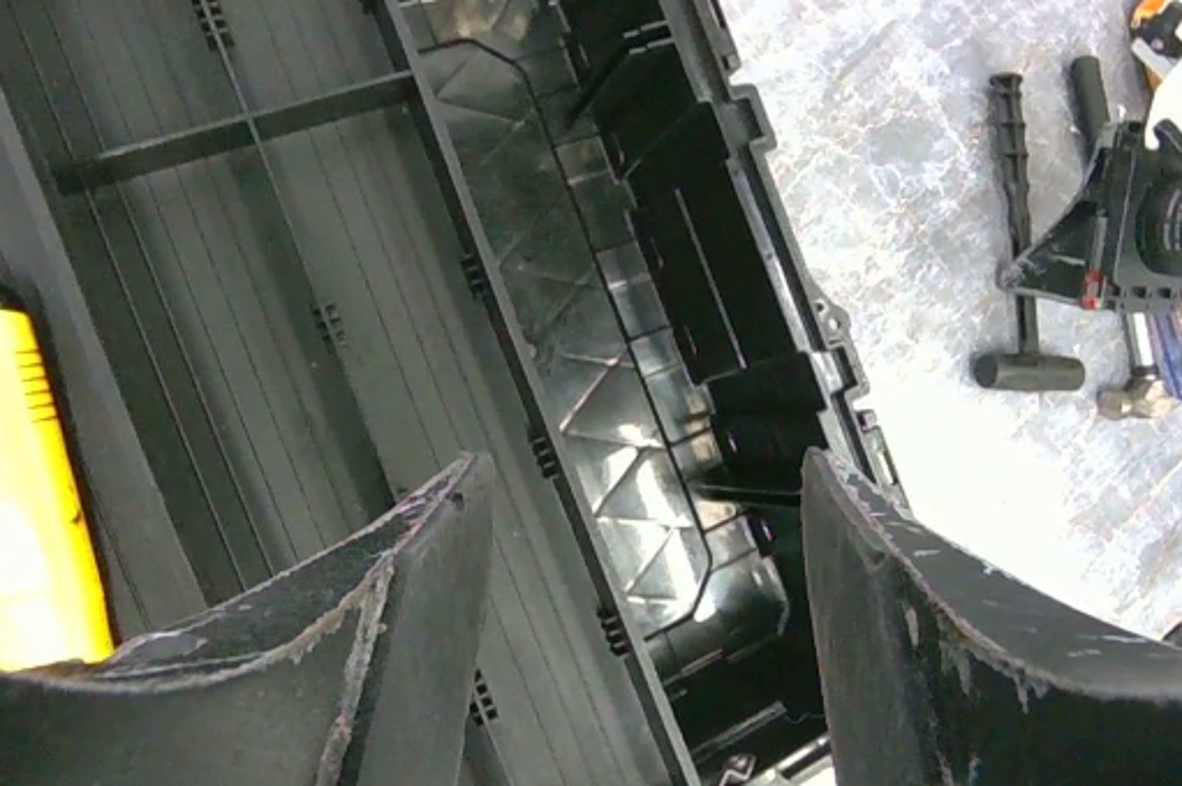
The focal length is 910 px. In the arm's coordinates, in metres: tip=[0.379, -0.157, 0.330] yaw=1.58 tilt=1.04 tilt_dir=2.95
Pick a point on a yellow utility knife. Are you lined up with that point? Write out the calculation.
Yellow utility knife: at (10, 532)
Going straight down, the gripper lands at: (446, 484)
Gap right in the picture: about -0.124 m
Gap up in the picture: about -0.013 m
Picture right, in the arm's axes = (cos(yaw), sin(yaw)) = (cos(1.58), sin(1.58)) = (-0.009, 1.000)
Picture up, in the arm's axes = (-sin(yaw), cos(yaw)) = (-1.000, -0.009)
Move = gap right * picture right + gap up * picture up = -0.124 * (-0.009, 1.000) + (-0.013) * (-1.000, -0.009) = (0.014, -0.124) m
Goal = tip + move = (0.379, -0.157) + (0.014, -0.124) = (0.393, -0.281) m
Length of the move = sqrt(0.014^2 + (-0.124)^2) = 0.125 m
Lined up (within 0.02 m)? 0.125 >= 0.02, so no
